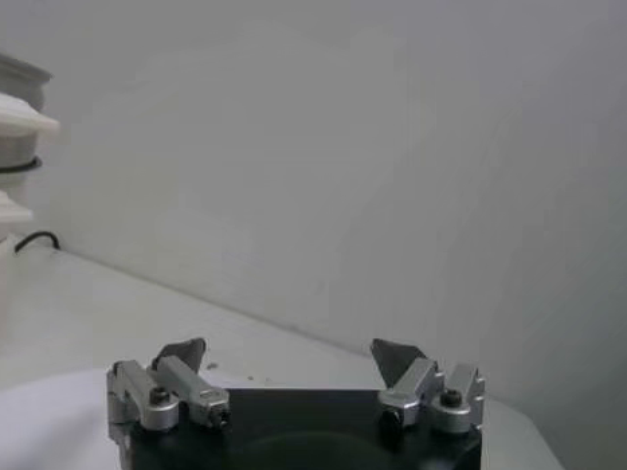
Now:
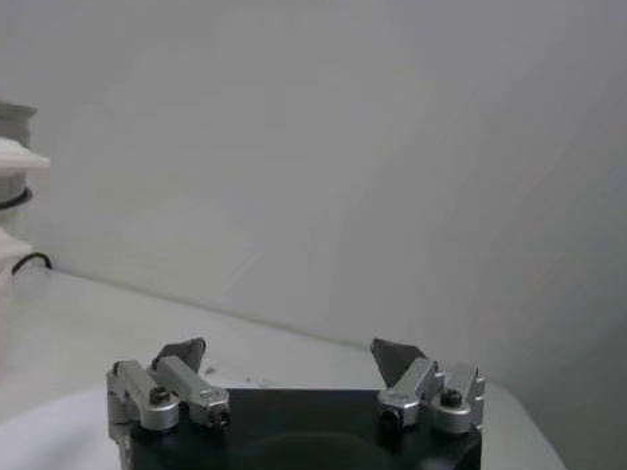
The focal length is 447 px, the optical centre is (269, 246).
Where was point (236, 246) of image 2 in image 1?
[248, 239]
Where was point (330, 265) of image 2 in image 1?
[345, 265]
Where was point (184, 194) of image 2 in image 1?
[199, 181]
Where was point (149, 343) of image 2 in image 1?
[151, 332]
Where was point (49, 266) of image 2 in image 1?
[56, 246]
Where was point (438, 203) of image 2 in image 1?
[462, 208]
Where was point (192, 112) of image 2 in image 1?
[213, 97]
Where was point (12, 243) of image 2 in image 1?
[15, 209]
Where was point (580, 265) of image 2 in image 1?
[611, 283]
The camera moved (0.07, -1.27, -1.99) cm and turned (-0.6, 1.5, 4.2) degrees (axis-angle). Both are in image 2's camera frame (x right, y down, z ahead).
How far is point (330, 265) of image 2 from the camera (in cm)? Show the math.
Same point in image 1: (345, 265)
Lens distortion: small
Without the rotation = (345, 265) rotated by (0.6, -1.5, -4.2) degrees = (334, 255)
Disparity in y = 255 - 265 = -10 px
Pixels from centre = 255 - 246 = 9 px
Depth = (focal length * move down - pixels from centre * move ahead) / disparity = (447 * (-1.27) - 9 * (-1.99)) / (-10) = (-567.69 - (-17.91)) / (-10) = -549.78 / (-10) = 55.0 cm
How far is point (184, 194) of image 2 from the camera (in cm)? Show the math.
Same point in image 1: (199, 181)
Lens distortion: small
Without the rotation = (199, 181) rotated by (0.6, -1.5, -4.2) degrees = (182, 182)
Disparity in y = 182 - 194 = -12 px
Pixels from centre = 182 - 246 = -64 px
Depth = (focal length * move down - pixels from centre * move ahead) / disparity = (447 * (-1.27) - (-64) * (-1.99)) / (-12) = (-567.69 - 127.36) / (-12) = -695.05 / (-12) = 57.9 cm
